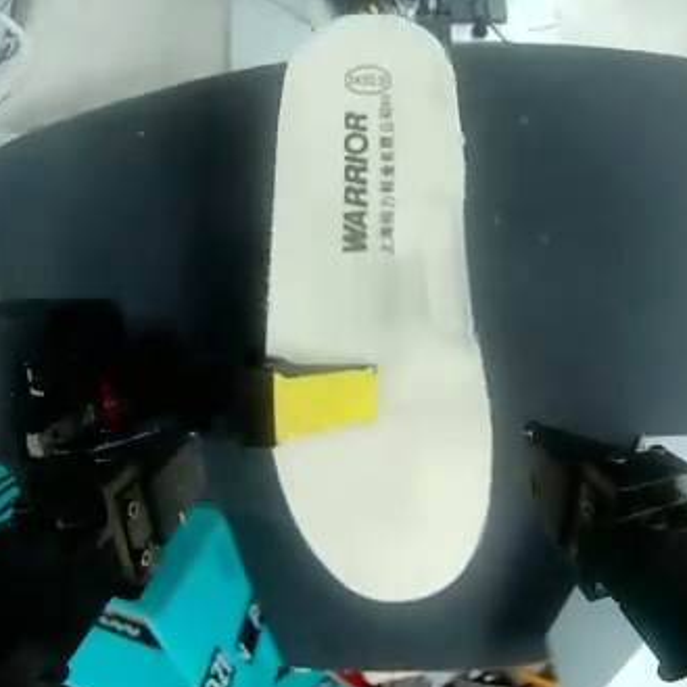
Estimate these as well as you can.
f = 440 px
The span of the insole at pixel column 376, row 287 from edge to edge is 7 cm.
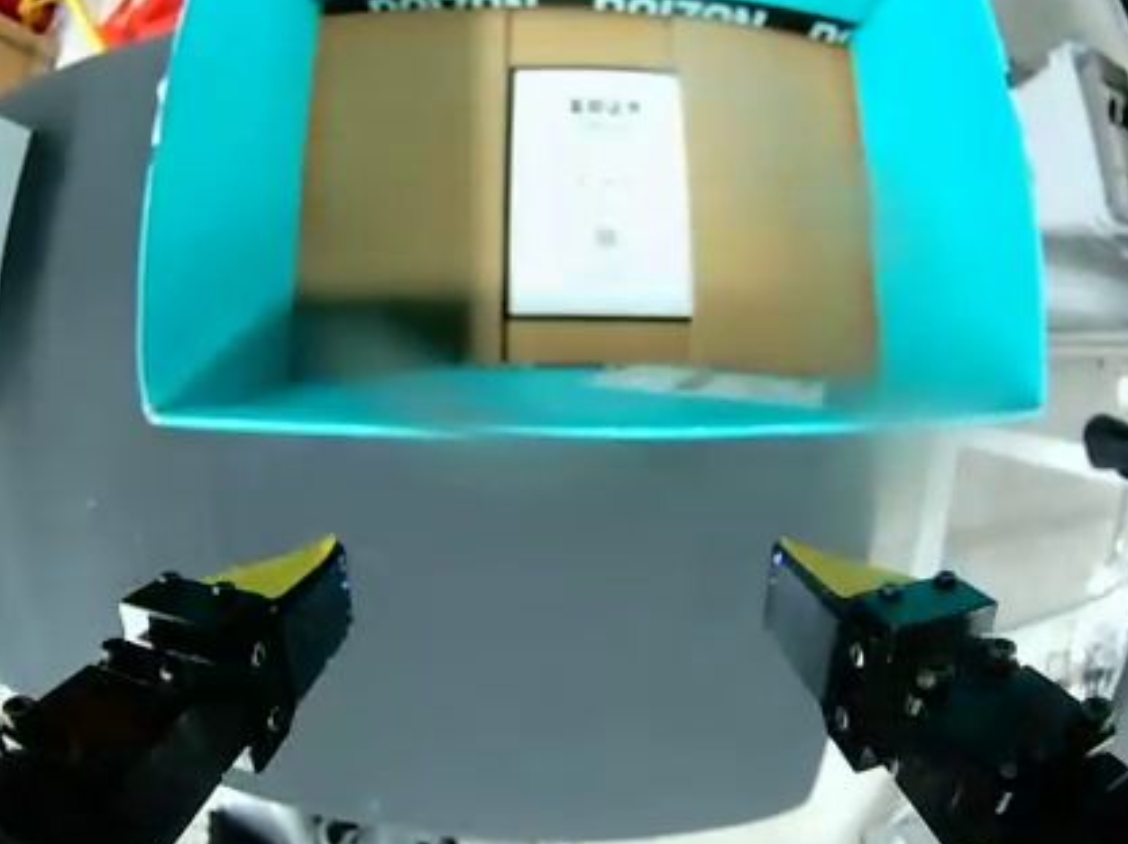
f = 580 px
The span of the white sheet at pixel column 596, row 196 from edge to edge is 11 cm.
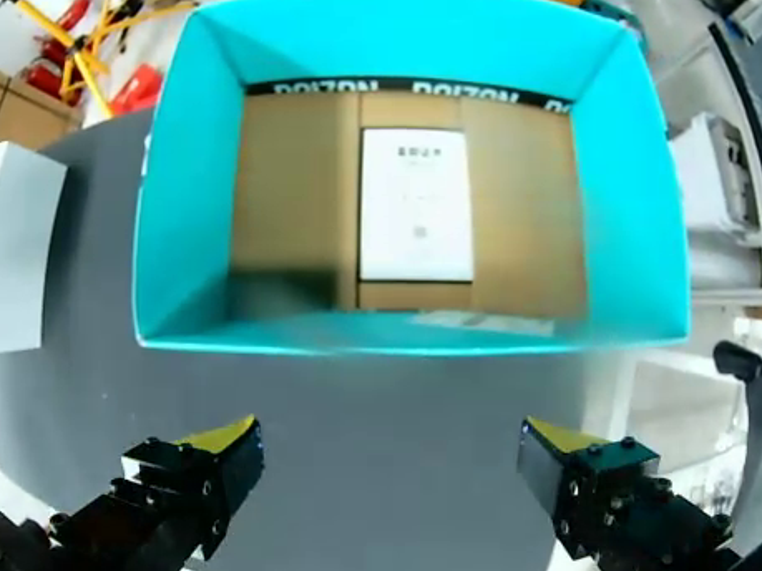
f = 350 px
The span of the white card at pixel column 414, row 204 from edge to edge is 11 cm.
